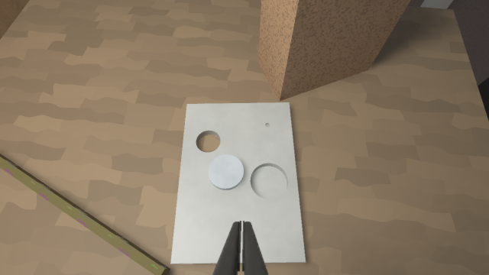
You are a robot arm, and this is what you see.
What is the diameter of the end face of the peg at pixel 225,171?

about 41 mm

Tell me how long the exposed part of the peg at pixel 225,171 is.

about 8 mm

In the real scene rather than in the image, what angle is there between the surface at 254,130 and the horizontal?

about 0 deg

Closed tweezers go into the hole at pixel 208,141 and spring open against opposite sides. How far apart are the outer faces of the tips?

about 31 mm

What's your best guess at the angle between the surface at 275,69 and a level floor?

about 90 deg

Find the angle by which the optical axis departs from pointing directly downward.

about 27 deg

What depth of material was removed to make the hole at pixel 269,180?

about 10 mm

